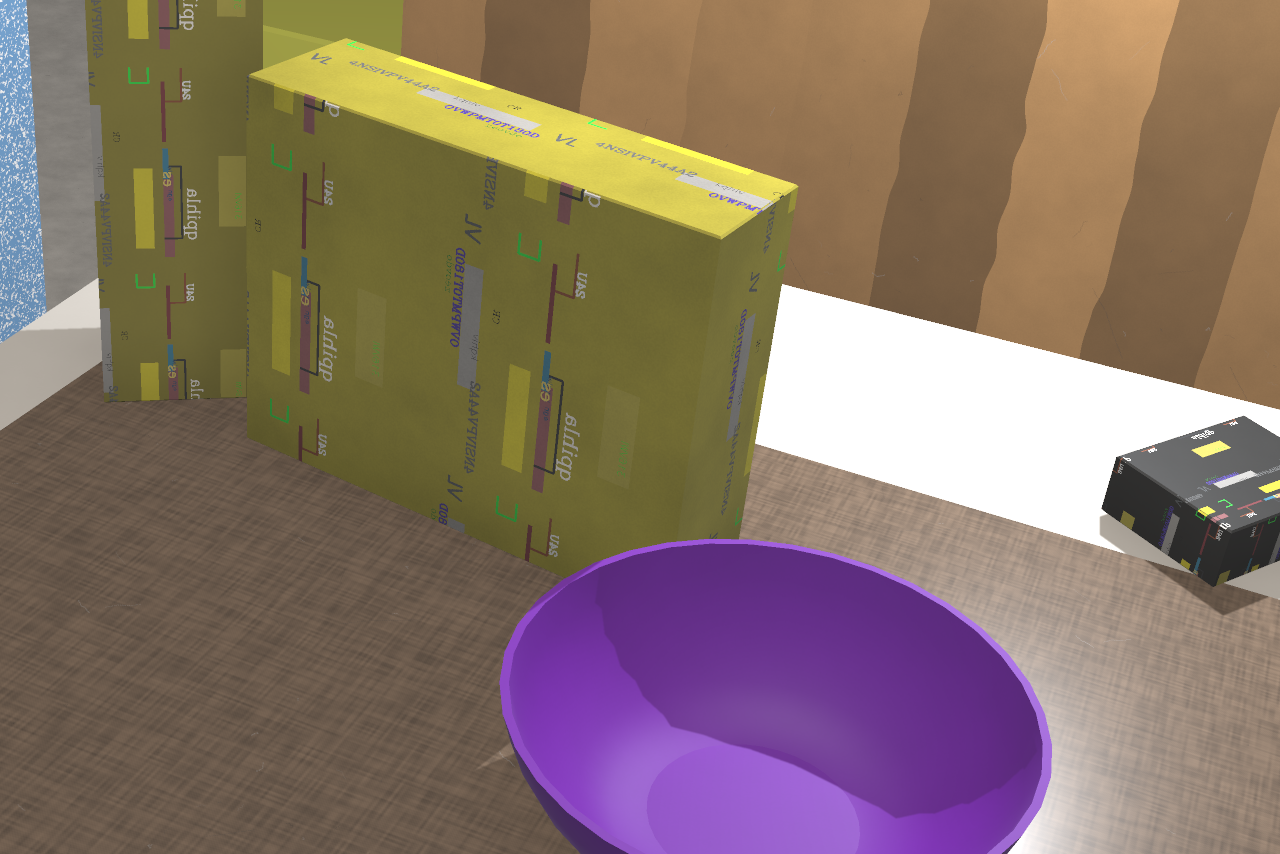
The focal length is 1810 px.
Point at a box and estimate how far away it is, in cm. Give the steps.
Pixel: (505, 307)
Edge pixels: (247, 240), (760, 407)
Span in pixels = √((760 - 247)² + (407 - 240)²) = 539 px
Actual span ≈ 21.8 cm
Distance from the camera = focal length · actual span / span in pixels = 1810 · 21.8 / 539 = 73.2 cm
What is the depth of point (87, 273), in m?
2.74
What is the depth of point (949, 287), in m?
1.15
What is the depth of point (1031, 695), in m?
0.60
